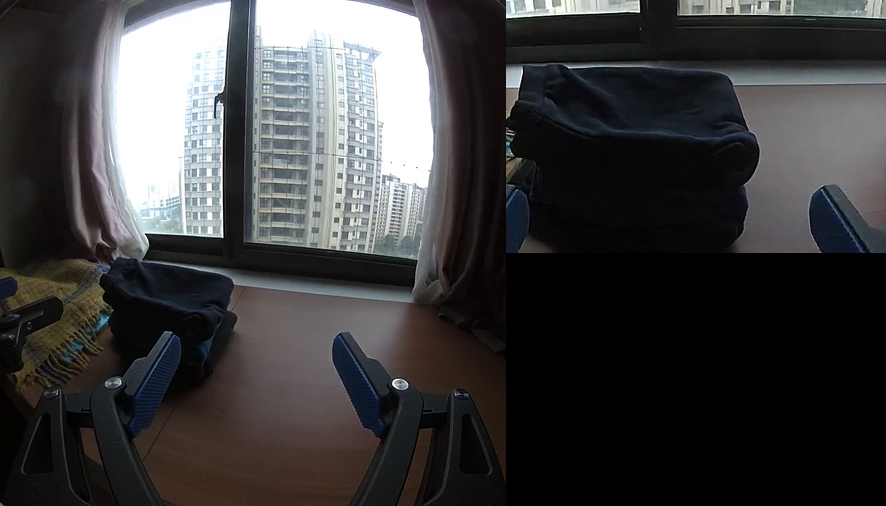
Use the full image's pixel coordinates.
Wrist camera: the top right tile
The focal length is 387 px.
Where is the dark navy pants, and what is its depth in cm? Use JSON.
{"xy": [635, 148], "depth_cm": 36.4}
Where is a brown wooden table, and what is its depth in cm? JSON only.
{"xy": [861, 148], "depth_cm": 56.0}
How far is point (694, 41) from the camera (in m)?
0.850
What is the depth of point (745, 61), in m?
0.865
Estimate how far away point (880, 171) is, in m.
0.504
